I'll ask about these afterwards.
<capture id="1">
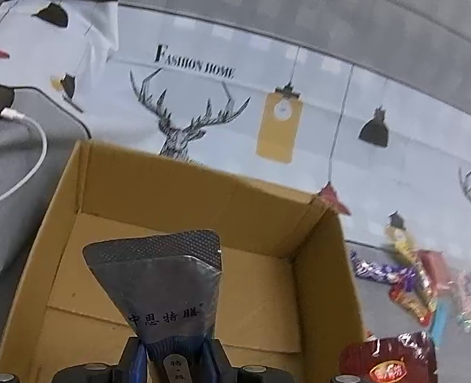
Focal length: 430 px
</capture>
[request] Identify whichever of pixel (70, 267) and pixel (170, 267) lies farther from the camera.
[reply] Pixel (70, 267)
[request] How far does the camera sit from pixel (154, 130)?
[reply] Around 64.9 centimeters
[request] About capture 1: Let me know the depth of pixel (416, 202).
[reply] Around 71.8 centimeters
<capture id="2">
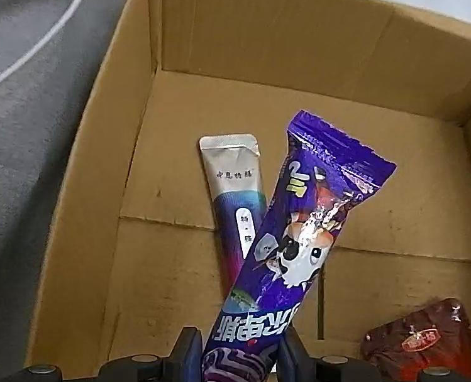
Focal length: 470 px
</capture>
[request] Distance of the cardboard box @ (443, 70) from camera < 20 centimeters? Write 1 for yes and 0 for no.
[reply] 0
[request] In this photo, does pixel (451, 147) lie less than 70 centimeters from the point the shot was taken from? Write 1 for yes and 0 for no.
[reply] 1
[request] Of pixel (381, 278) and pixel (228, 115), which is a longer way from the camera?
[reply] Pixel (228, 115)
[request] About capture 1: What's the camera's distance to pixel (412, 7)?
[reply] Around 63.9 centimeters
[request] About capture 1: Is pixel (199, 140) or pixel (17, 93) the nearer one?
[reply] Pixel (17, 93)
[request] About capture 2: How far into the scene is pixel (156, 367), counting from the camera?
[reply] Around 9.9 centimeters
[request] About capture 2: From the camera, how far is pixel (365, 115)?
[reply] Around 35.9 centimeters
